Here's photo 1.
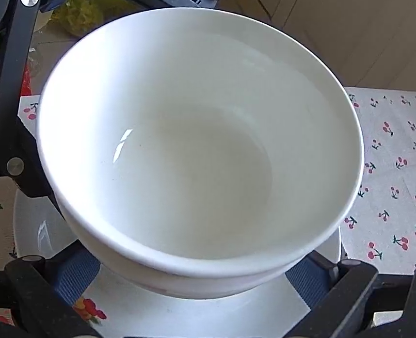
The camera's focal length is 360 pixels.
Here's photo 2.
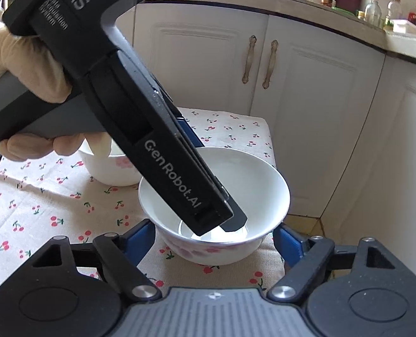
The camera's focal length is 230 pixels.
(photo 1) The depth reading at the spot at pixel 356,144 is 104 mm.
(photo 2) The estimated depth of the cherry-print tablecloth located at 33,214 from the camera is 189 mm.
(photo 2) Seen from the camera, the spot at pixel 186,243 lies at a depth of 115 mm.
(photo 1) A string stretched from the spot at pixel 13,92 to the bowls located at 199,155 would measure 71 mm.
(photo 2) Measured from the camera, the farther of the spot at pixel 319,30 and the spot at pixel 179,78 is the spot at pixel 179,78.
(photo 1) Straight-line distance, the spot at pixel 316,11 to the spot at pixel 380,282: 1012 mm.
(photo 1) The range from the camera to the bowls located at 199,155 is 132 mm.
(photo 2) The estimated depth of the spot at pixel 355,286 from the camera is 50 mm.
